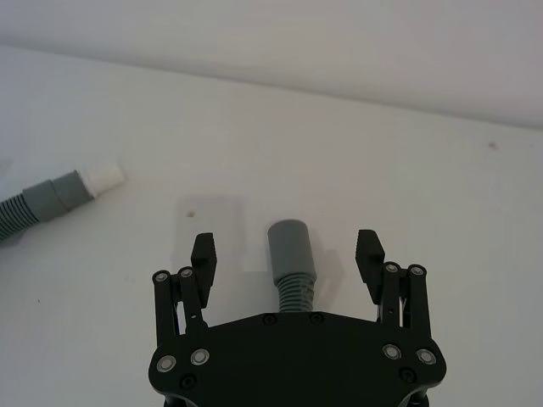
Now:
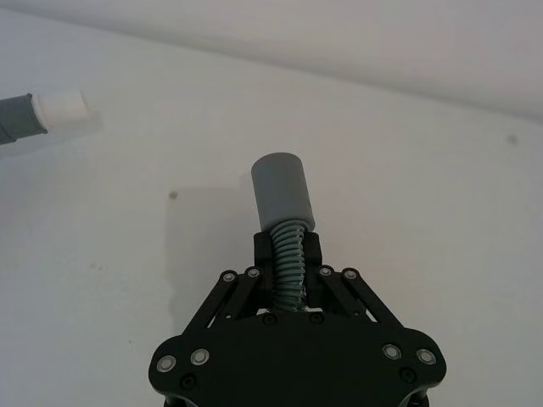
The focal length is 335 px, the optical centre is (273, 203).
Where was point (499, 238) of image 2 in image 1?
[485, 235]
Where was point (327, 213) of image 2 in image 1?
[328, 221]
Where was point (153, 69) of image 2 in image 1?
[160, 95]
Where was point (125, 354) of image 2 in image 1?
hidden
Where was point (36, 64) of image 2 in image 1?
[55, 98]
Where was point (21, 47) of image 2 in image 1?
[40, 83]
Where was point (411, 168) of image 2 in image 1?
[403, 174]
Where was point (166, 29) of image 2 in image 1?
[169, 54]
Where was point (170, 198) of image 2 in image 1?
[187, 217]
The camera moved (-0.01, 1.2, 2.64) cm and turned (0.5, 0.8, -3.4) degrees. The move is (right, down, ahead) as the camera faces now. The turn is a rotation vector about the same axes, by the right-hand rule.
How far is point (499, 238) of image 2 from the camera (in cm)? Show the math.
In image 1: (485, 235)
Lens distortion: small
Corrected for the turn = (485, 235) rotated by (-0.5, -0.8, 3.4) degrees = (476, 250)
Shift in x = 476 - 499 = -23 px
Pixels from centre = 476 - 273 = 203 px
Depth = (focal length × move right - pixels from centre × move ahead) / shift = (335 × (-0.01) - 203 × 2.64) / (-23) = (-3.35 - 535.92) / (-23) = -539.27 / (-23) = 23.4 cm
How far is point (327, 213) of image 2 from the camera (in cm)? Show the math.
In image 1: (328, 221)
Lens distortion: small
Corrected for the turn = (328, 221) rotated by (-0.5, -0.8, 3.4) degrees = (322, 227)
Shift in y = 227 - 213 = 14 px
Pixels from centre = 227 - 203 = 24 px
Depth = (focal length × move down - pixels from centre × move ahead) / shift = (335 × 1.2 - 24 × 2.64) / 14 = (402 - 63.36) / 14 = 338.64 / 14 = 24.2 cm
